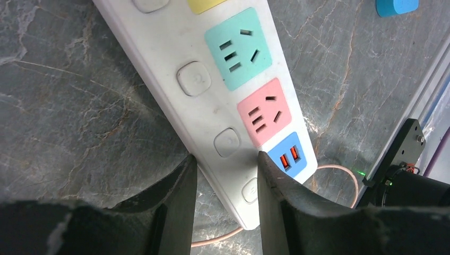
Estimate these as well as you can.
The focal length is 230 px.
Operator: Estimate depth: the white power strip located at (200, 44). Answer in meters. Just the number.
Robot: 0.114
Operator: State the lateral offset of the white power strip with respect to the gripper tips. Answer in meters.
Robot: left 0.012
